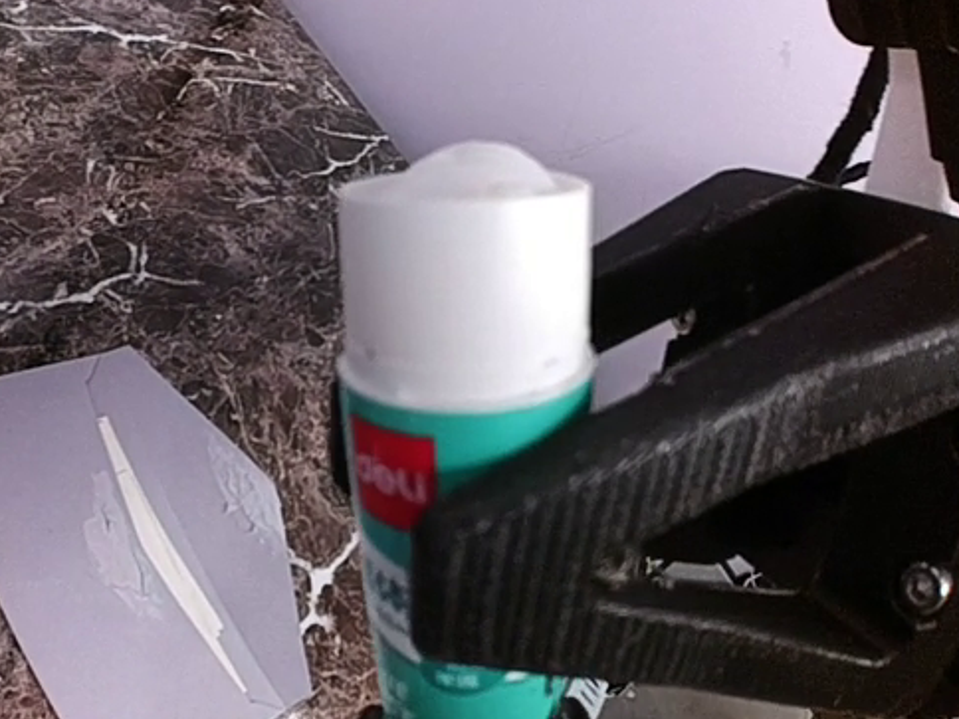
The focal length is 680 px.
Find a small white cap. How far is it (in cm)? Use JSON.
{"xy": [466, 248], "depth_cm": 5.2}
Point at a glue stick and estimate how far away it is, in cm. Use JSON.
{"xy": [466, 361], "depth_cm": 5.5}
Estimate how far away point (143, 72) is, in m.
0.482
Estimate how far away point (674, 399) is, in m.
0.055
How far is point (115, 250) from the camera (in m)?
0.390
